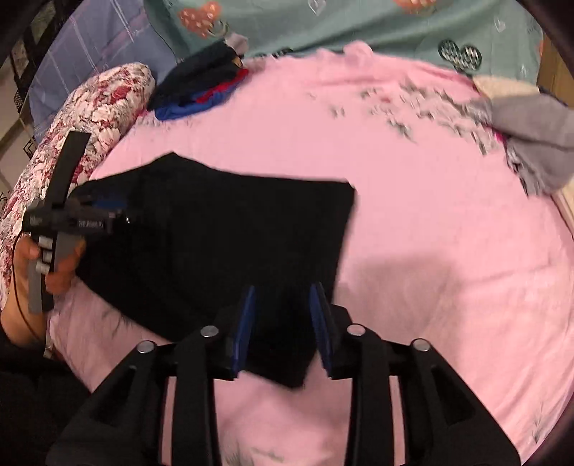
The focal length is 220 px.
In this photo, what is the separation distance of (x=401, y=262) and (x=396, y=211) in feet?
0.189

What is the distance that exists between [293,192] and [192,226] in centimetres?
11.1

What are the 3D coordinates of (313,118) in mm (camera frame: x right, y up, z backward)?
(45, 181, -311)

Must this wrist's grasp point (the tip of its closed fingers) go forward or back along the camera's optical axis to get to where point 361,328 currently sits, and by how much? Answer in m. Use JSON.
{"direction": "back", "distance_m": 0.051}

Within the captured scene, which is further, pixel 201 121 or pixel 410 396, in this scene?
pixel 201 121

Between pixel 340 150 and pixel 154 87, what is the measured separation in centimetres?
68.0

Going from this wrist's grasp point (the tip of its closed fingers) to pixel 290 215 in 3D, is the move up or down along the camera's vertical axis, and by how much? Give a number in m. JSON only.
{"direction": "up", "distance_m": 0.054}

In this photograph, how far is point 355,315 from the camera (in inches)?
6.22

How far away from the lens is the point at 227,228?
21.0 centimetres

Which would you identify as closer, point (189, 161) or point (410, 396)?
point (410, 396)

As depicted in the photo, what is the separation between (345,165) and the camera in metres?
0.250

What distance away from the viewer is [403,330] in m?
0.143

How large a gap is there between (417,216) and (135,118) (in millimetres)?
746

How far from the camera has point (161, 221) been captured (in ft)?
0.747

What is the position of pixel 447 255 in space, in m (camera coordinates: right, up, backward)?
(0.154, -0.020, -0.167)

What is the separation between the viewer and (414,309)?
14.9 centimetres

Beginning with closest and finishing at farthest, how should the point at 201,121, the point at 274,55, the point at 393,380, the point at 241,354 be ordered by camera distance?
the point at 241,354 < the point at 393,380 < the point at 201,121 < the point at 274,55

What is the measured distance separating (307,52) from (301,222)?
1.738ft

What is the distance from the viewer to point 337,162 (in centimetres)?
25.5

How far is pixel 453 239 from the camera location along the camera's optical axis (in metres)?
0.173

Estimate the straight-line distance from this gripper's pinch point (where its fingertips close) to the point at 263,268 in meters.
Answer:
0.056

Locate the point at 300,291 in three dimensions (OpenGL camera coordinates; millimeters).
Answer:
(13, -44, -165)

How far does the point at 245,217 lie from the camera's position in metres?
0.215

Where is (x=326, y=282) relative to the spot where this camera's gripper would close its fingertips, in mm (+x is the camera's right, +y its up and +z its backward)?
(32, -2, -41)

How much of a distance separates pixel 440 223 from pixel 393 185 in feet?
0.225

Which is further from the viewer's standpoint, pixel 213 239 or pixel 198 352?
pixel 213 239

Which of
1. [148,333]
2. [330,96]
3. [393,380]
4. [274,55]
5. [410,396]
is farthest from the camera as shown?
[274,55]
